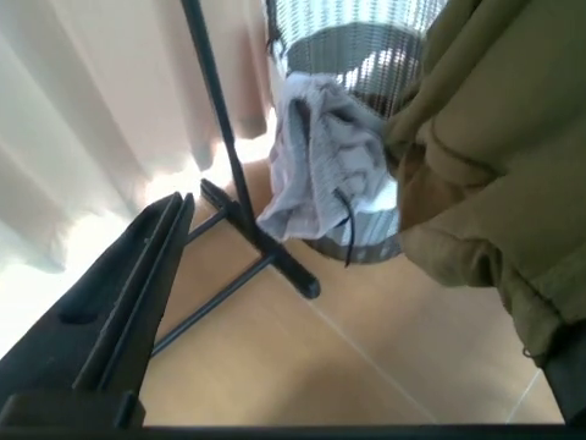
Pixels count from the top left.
Prompt: 35 cm — is the spot at pixel (21, 102) closer than that to the camera?
(A) Yes (B) No
Response: (B)

Prompt: Roughly how far is the spot at pixel (280, 308) from the spot at pixel (33, 267) in the actual scene?
(A) 106.7 cm (B) 29.7 cm (C) 45.5 cm (D) 69.7 cm
Response: (C)

Prompt: is the spot at pixel (45, 56) closer than 100 cm to the camera
(A) Yes (B) No
Response: (A)

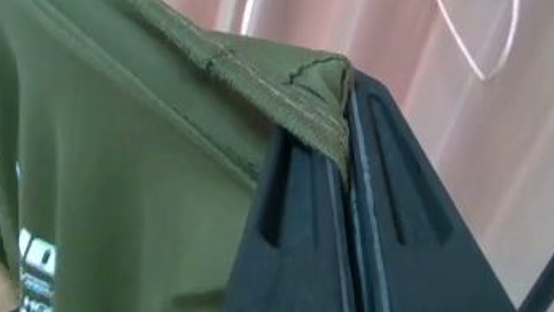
Prompt: 100 cm — is the spot at pixel (495, 52) closer than that to the camera?
(A) No (B) Yes
Response: (B)

Prompt: Roughly how far is the spot at pixel (432, 0) from the spot at pixel (511, 261) in the actual scene?
(A) 140.5 cm (B) 72.5 cm (C) 272.3 cm (D) 37.4 cm
Response: (D)

Prompt: is the spot at pixel (271, 15) closer than 200 cm to the camera
(A) Yes (B) No
Response: (A)

